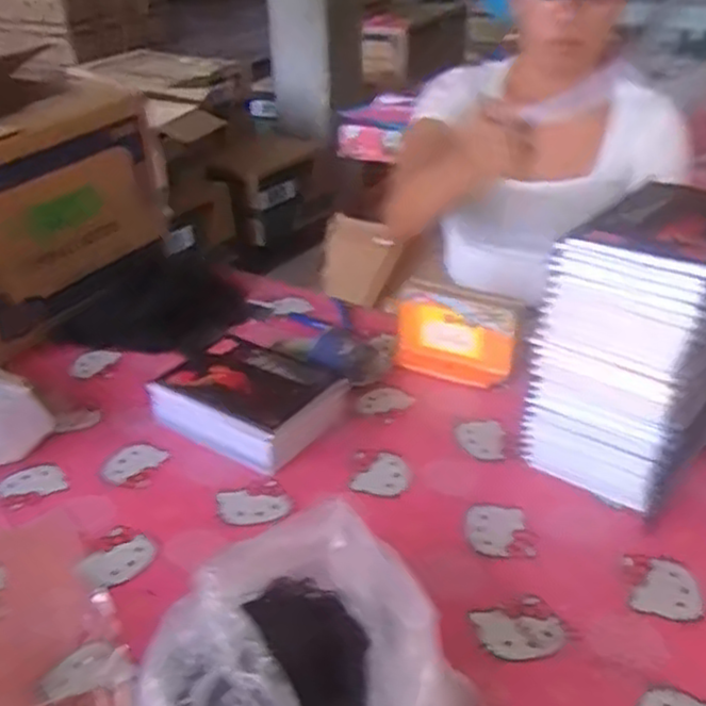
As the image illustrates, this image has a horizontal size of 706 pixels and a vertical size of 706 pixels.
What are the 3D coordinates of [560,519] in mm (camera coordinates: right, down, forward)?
(225, 182, 844)

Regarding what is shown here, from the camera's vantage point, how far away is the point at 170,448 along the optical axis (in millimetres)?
965

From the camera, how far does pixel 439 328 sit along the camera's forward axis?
3.538ft

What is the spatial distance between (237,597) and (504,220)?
0.897 metres

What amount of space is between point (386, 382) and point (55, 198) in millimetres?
575

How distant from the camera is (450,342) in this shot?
3.524 feet

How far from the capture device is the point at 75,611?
2.391ft

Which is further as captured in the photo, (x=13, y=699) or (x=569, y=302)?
(x=569, y=302)

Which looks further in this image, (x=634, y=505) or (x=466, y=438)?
(x=466, y=438)

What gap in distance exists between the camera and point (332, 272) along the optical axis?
2.725m

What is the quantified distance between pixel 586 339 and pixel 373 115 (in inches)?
64.18

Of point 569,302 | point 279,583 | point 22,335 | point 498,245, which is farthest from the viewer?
point 498,245

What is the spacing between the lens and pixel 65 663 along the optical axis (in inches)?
26.71

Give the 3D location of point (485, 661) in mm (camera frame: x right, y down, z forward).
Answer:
(119, 277, 677)

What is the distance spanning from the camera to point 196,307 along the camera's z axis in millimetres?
1253

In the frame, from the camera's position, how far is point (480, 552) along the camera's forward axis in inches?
31.60

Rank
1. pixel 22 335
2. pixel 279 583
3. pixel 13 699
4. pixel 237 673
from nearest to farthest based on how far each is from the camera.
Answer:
pixel 237 673
pixel 279 583
pixel 13 699
pixel 22 335

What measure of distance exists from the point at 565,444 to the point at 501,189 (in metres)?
0.538

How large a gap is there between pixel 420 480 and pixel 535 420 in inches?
5.84

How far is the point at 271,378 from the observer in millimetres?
989

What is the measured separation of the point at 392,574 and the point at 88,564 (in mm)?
395

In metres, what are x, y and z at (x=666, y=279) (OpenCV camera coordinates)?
(0.291, -0.066, 0.758)

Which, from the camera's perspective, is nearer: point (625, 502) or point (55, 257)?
point (625, 502)
